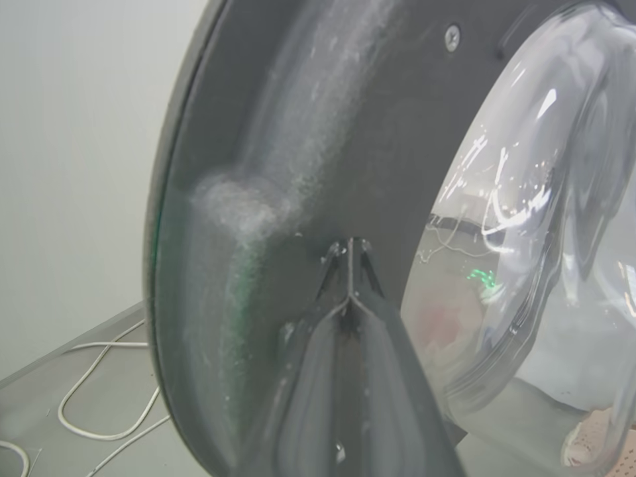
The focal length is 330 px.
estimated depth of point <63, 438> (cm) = 65.1
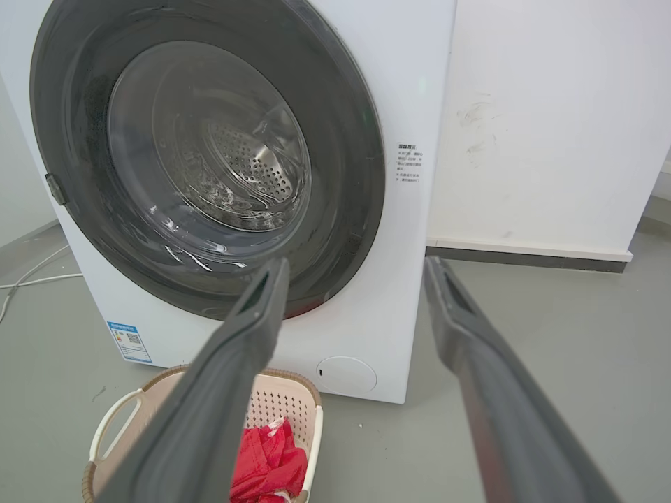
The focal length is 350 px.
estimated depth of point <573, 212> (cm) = 98.0
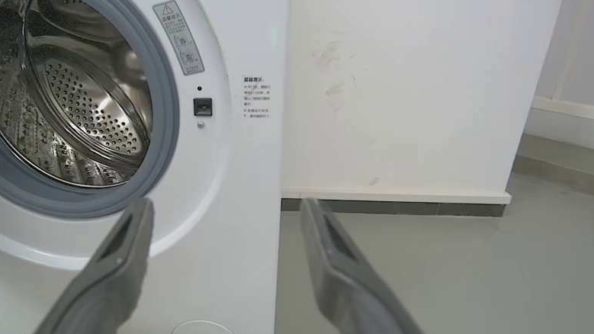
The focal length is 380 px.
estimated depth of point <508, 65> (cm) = 104.6
